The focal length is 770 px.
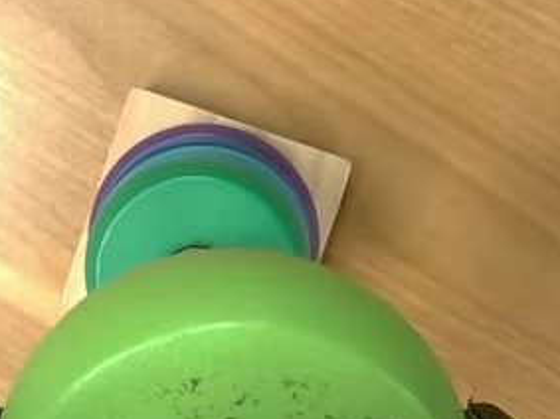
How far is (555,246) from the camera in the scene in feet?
0.996

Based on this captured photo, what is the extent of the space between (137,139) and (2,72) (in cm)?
6.2

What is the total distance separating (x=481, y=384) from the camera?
30.8cm

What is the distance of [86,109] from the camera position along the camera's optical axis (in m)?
0.285

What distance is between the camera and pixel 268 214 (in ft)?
0.639

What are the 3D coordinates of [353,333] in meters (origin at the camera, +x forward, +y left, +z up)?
(0.077, -0.007, -0.012)

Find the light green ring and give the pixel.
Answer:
(236,360)

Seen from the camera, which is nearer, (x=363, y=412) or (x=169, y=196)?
(x=363, y=412)

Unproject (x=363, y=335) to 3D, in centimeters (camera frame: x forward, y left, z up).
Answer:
(7.7, -0.8, -1.2)

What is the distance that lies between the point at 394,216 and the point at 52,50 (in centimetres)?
14.4

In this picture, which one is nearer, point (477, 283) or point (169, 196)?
point (169, 196)

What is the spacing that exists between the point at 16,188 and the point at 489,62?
7.31 inches

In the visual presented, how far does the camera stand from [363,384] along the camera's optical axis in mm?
76

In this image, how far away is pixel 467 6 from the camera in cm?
29.0

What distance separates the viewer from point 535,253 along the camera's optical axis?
0.304 m

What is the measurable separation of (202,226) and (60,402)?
4.81 inches

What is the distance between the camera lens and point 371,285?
301 millimetres

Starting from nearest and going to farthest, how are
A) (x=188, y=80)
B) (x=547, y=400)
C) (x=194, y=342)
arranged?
(x=194, y=342), (x=188, y=80), (x=547, y=400)
